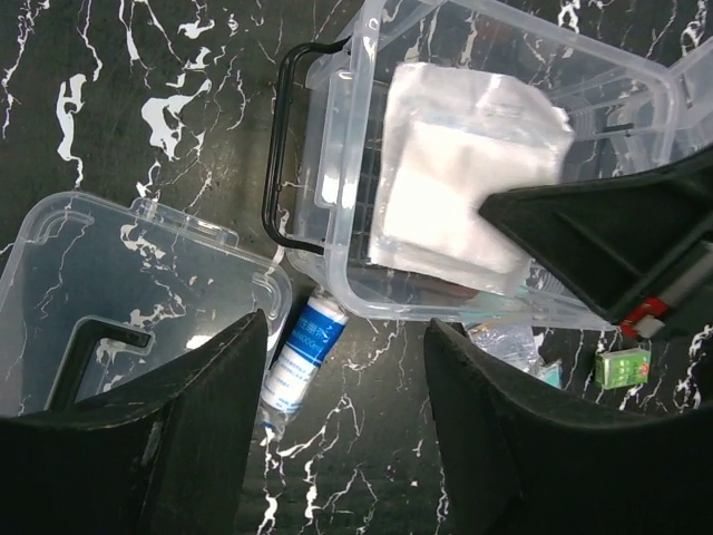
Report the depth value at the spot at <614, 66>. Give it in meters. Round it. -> 0.25 m
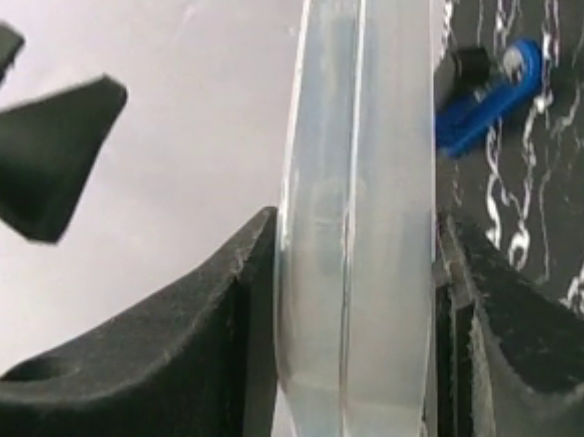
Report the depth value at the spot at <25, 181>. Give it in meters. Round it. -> 0.36 m
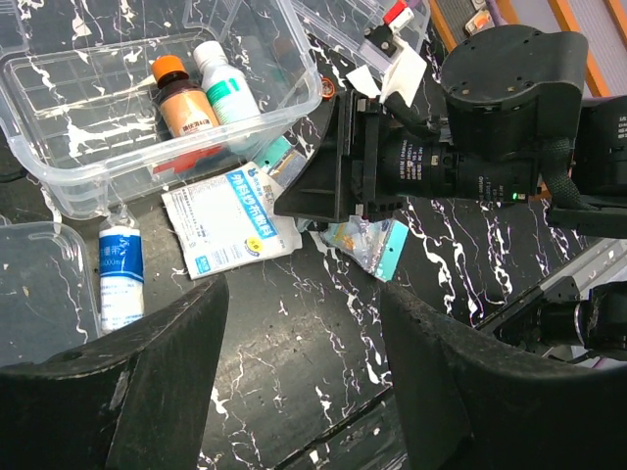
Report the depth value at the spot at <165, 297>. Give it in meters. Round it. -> 0.34 m
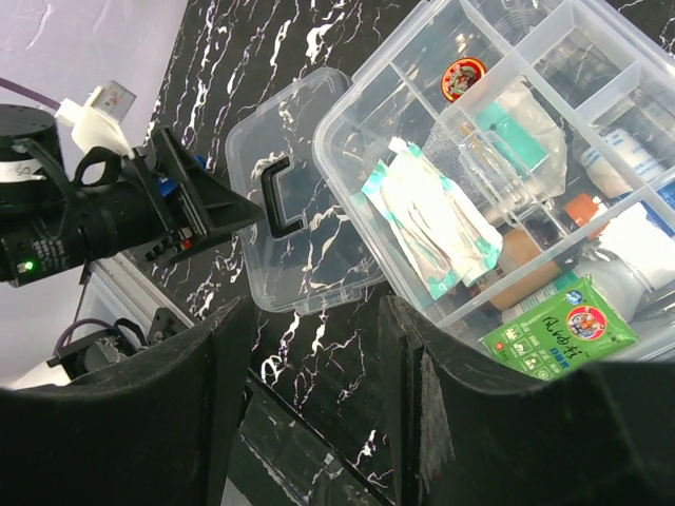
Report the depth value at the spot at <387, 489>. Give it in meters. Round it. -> 0.37 m
